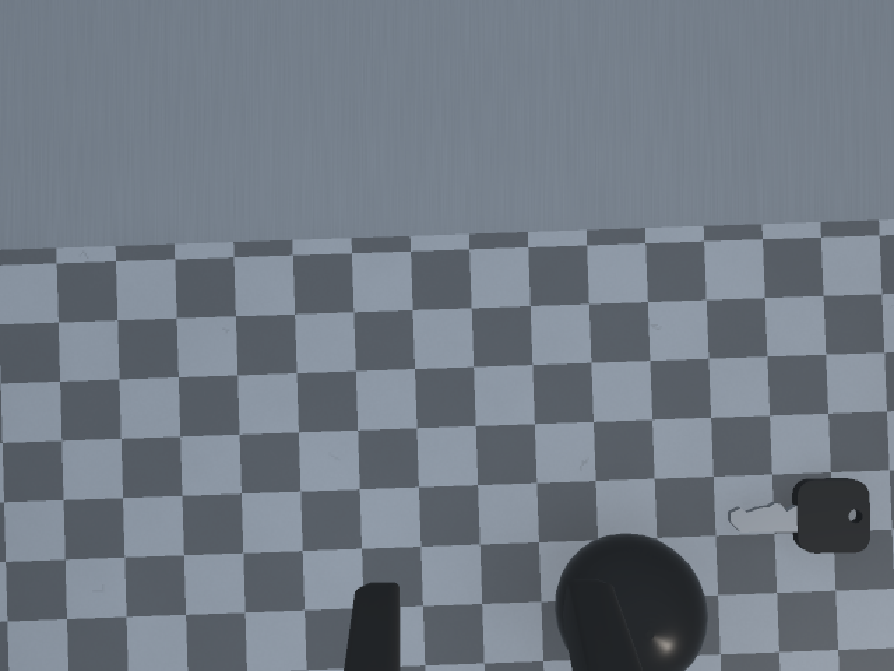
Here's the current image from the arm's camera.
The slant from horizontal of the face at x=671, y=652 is 22°.
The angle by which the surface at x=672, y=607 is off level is 25°.
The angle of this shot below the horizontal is 88°.
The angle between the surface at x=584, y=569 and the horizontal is 70°.
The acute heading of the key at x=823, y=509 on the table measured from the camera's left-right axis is 1°.
